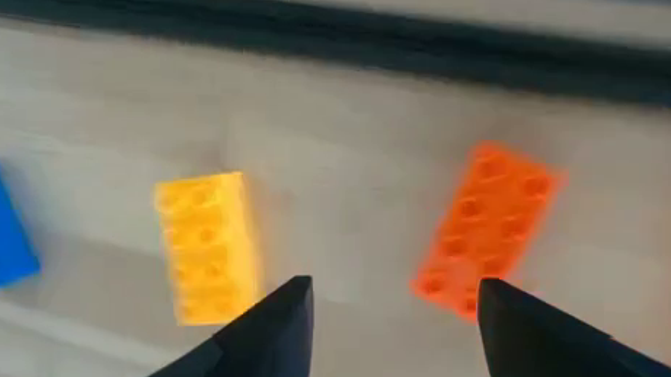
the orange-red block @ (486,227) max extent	6.3 cm.
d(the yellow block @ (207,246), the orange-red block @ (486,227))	11.4 cm.
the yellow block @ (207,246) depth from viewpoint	20.0 cm.
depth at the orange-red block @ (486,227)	17.3 cm.
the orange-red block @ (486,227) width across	3.2 cm.
